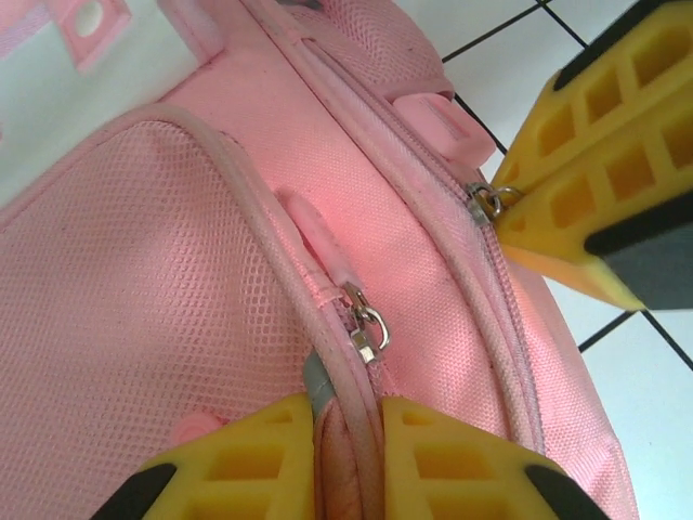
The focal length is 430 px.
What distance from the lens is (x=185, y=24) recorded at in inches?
5.22

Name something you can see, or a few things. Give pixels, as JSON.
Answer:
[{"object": "metal ring", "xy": [493, 197]}]

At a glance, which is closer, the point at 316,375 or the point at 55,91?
the point at 316,375

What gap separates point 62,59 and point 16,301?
0.082m

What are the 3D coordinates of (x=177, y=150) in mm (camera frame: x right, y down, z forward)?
(-45, -31, 116)

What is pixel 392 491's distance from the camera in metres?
0.059

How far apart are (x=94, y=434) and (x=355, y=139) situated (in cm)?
10.4

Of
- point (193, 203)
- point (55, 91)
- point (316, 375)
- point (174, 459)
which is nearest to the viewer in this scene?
point (174, 459)

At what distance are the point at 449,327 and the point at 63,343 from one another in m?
0.103

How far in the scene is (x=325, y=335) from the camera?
8.5 cm

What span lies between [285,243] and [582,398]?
0.280 feet

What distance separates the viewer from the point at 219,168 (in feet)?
0.347

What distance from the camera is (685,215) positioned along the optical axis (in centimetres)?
6.9

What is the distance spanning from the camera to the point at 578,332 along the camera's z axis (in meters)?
0.240

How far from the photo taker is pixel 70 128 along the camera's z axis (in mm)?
140

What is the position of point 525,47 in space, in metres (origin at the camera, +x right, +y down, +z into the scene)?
(0.126, -0.150, 0.296)

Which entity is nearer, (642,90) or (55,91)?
(642,90)

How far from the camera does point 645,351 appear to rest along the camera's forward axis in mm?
235
